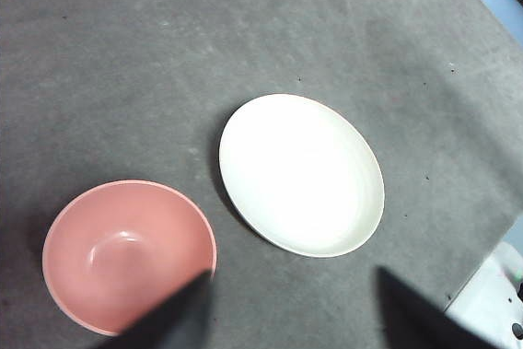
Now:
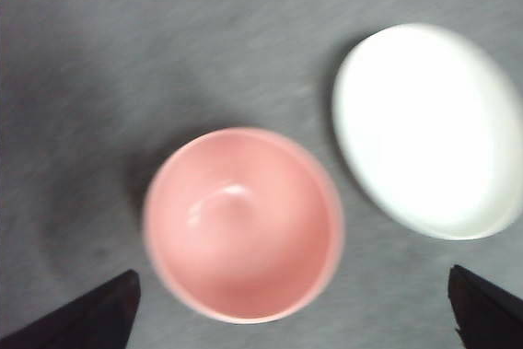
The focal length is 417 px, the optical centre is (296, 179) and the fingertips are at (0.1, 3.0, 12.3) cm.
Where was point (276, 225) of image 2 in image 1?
[167, 260]
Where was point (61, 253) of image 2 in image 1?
out of view
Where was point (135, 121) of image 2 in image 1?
[41, 186]
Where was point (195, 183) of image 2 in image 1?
[91, 228]
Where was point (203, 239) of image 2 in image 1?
[100, 278]
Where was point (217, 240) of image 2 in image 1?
[114, 278]
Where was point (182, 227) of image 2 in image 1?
[80, 269]
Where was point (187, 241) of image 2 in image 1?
[84, 280]
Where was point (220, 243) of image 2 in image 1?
[116, 281]
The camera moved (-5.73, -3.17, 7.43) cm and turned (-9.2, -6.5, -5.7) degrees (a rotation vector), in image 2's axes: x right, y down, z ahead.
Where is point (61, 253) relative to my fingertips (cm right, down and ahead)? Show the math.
In image 1: out of view, so can't triangulate
Depth ≈ 26.8 cm
Right of the camera = (x - centre x) * depth / focal length = (61 - 296) * 26.8 / 417 = -15.1 cm
Down from the camera = (y - centre y) * depth / focal length = (253 - 179) * 26.8 / 417 = 4.8 cm
From the fingertips = (right, down, depth) - fingertips = (-15.1, 4.8, 26.8) - (0.1, 3.0, 12.3) = (-15.2, 1.8, 14.5) cm
Between the fingers? no
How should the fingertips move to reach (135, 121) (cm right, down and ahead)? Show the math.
In image 1: (41, 186)
Lens distortion: small
Without the rotation = (41, 186) rotated by (9.2, 6.5, 5.7) degrees = (103, 98)
Disparity in x = 103 - 135 = -32 px
Pixels from centre = 103 - 296 = -193 px
Depth = (focal length * move right - pixels from centre * move ahead) / disparity = (417 * (-5.73) - (-193) * 7.43) / (-32) = (-2389.41 - (-1433.99)) / (-32) = -955.42 / (-32) = 29.9 cm
Right of the camera = (x - centre x) * depth / focal length = (135 - 296) * 29.9 / 417 = -11.5 cm
Down from the camera = (y - centre y) * depth / focal length = (121 - 179) * 29.9 / 417 = -4.2 cm
From the fingertips = (right, down, depth) - fingertips = (-11.5, -4.2, 29.9) - (0.1, 3.0, 12.3) = (-11.6, -7.2, 17.6) cm
Between the fingers? no
